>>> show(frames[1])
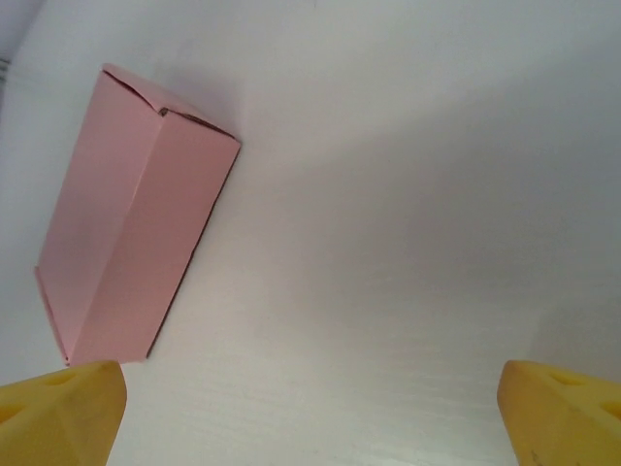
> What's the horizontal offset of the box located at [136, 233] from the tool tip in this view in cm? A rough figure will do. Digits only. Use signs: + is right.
-9
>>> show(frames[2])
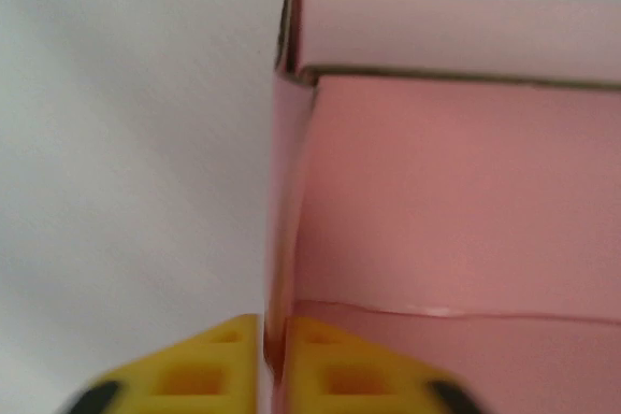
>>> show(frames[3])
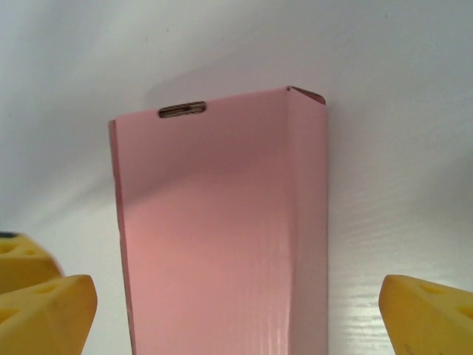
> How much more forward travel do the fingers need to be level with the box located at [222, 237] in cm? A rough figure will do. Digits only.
3
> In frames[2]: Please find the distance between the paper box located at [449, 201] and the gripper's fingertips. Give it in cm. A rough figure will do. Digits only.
6
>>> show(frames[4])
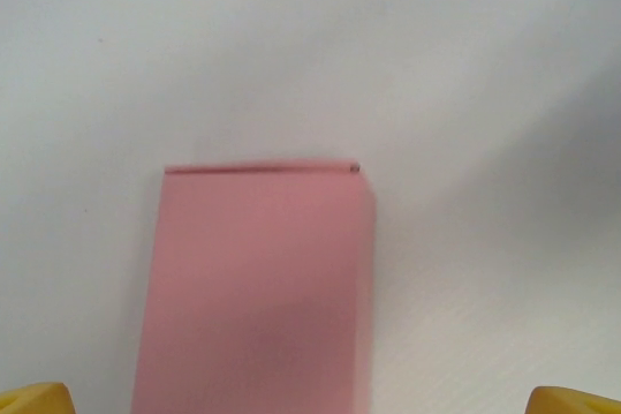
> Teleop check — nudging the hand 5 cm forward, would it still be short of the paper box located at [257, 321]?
yes
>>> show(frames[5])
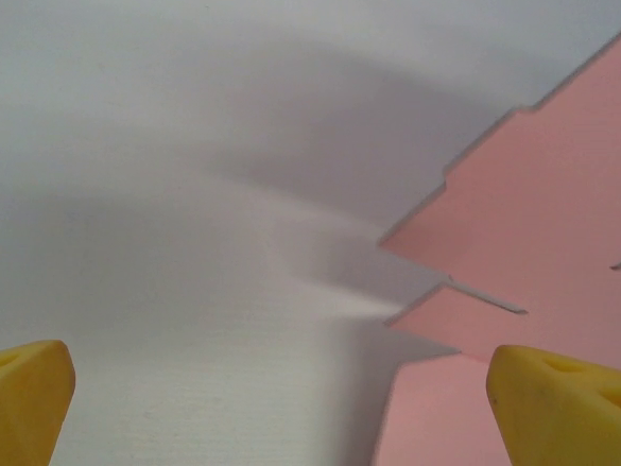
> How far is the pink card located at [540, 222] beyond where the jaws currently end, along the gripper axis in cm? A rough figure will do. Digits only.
5
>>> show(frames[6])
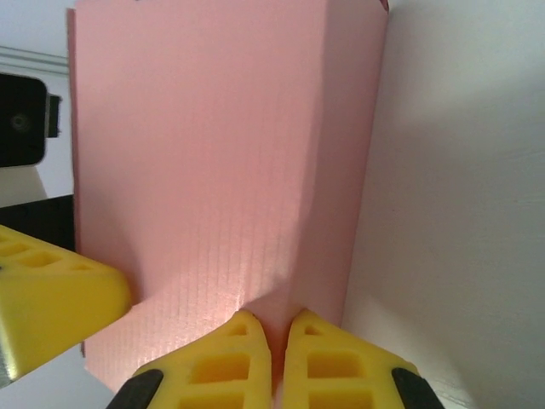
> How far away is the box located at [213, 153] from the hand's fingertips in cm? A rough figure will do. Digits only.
5
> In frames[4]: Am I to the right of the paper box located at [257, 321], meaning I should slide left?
yes
